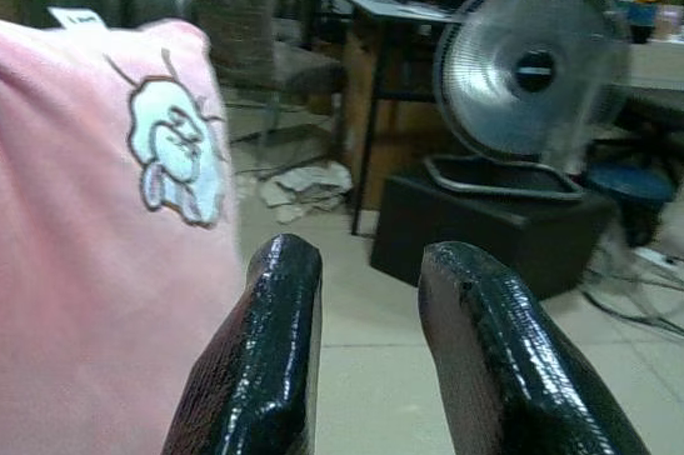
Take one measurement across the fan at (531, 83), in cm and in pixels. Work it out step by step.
Real span ≈ 42.0 cm
Edge pixels: (435, 74), (624, 92)
Apparent span = sqrt((624 - 435)^2 + (92 - 74)^2) = 190 px
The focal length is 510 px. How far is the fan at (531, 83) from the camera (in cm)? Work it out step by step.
Depth = focal length * real span / apparent span = 510 * 42.0 / 190 = 112.7 cm
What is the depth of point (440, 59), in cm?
115.9
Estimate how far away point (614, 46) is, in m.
1.114
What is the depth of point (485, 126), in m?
1.176
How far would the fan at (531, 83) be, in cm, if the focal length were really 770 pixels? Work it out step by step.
Depth = focal length * real span / apparent span = 770 * 42.0 / 190 = 170.2 cm
